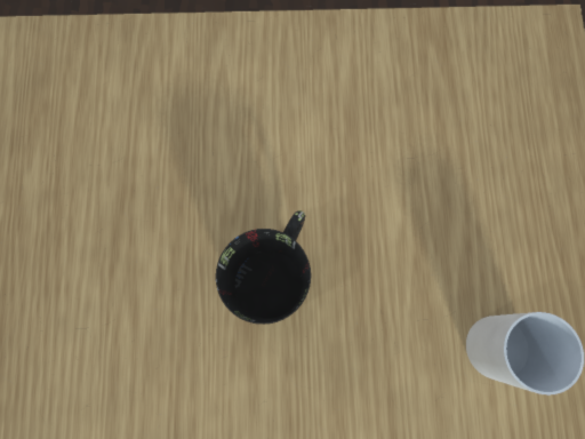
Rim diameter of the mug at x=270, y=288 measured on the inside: 7.7 centimeters
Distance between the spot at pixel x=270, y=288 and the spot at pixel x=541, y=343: 26.2 centimeters
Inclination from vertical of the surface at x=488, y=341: 1 deg
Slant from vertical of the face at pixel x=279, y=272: 90 deg
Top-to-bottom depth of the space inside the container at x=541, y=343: 8.6 centimeters
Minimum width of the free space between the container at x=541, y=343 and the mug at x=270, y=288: 16.4 centimeters
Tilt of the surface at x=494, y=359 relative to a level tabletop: 89 deg
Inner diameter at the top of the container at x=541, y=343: 6.1 centimeters
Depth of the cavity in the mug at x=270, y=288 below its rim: 9.1 centimeters
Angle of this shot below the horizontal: 78 deg
